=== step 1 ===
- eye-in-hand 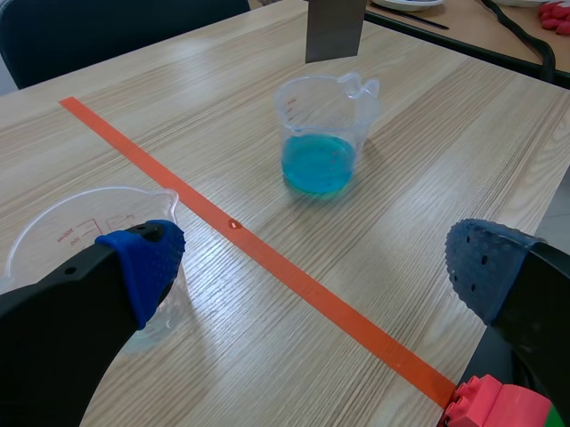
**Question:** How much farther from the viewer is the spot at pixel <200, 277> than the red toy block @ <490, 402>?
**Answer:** The spot at pixel <200, 277> is 8.4 cm farther back.

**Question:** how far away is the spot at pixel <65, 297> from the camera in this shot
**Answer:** 7.0 cm, roughly.

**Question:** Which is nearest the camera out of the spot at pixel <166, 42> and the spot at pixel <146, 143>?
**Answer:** the spot at pixel <146, 143>

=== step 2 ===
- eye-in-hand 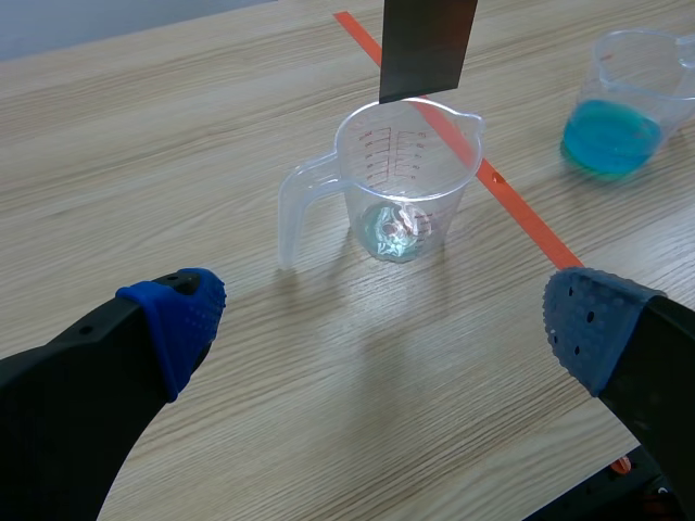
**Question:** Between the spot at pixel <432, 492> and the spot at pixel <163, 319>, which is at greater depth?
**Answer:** the spot at pixel <432, 492>

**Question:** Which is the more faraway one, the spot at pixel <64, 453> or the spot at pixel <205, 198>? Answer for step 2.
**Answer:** The spot at pixel <205, 198>, I'd say.

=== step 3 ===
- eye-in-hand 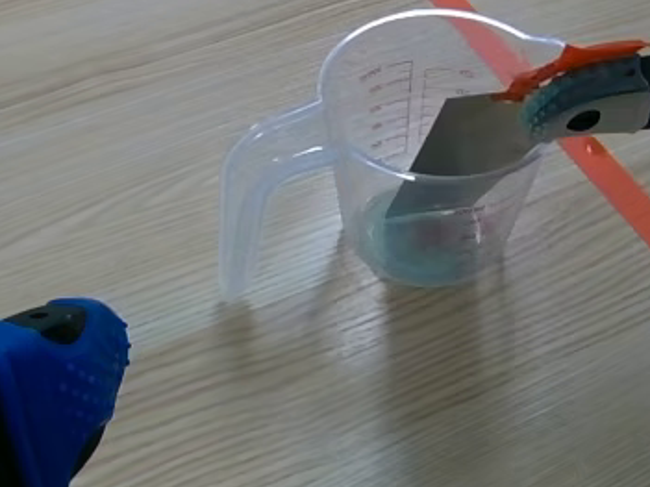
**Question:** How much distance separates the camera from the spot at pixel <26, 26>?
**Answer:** 44.0 cm.

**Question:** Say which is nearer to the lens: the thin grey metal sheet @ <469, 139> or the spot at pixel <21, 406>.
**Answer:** The spot at pixel <21, 406> is closer.

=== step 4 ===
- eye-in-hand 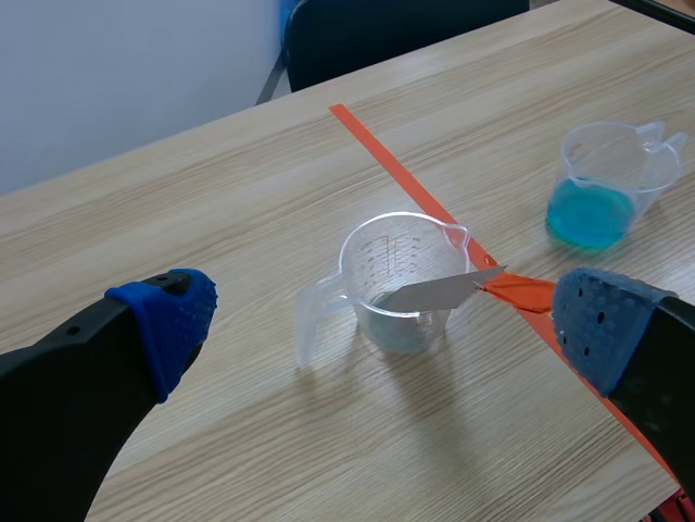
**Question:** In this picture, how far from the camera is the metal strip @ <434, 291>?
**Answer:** Maybe 27.6 cm.

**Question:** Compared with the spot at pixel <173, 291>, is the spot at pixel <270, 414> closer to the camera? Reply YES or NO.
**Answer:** NO

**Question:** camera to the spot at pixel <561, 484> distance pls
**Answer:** The depth is 29.2 cm.

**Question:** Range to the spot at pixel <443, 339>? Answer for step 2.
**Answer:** That's 29.1 cm.

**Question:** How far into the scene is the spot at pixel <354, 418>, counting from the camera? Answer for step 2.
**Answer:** It's about 26.3 cm away.

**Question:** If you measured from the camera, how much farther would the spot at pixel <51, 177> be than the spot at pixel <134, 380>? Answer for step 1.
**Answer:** That's about 12.4 cm.

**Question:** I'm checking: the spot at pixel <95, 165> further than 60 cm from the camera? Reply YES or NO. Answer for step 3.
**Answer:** NO

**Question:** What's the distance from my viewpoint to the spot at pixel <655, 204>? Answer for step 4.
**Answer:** Estimated at 43.8 cm.

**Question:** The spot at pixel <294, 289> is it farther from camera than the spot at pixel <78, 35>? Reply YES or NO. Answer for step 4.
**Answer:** NO

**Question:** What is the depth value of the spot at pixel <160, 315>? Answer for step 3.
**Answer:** It's about 31.8 cm away.

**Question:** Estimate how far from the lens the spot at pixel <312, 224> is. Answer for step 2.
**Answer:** Its depth is about 34.4 cm.

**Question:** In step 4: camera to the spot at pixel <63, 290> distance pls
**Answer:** Around 42.3 cm.

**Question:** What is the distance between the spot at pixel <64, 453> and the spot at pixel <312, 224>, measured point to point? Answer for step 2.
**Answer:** Looks like 28.4 cm.

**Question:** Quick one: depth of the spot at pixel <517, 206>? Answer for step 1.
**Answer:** About 35.6 cm.

